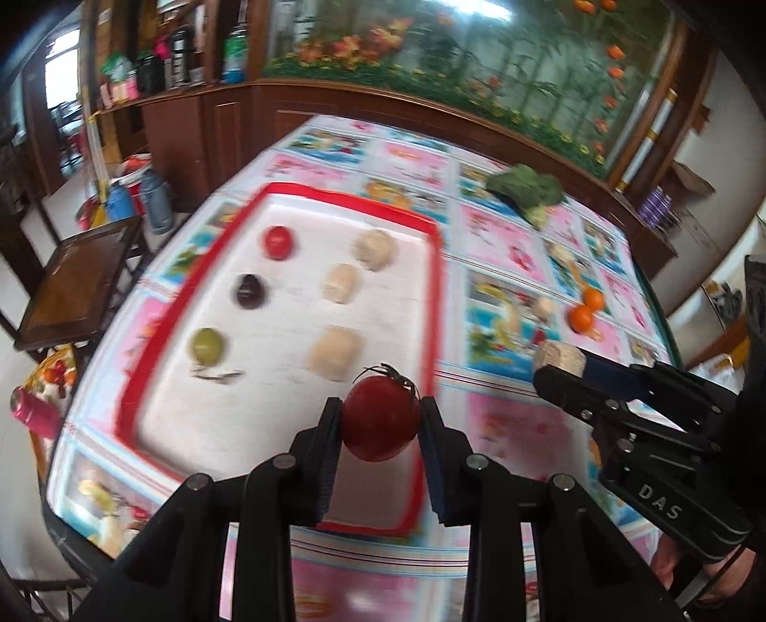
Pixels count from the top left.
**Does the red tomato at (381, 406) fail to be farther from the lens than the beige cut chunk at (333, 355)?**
Yes

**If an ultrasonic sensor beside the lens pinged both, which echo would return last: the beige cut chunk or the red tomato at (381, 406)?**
The beige cut chunk

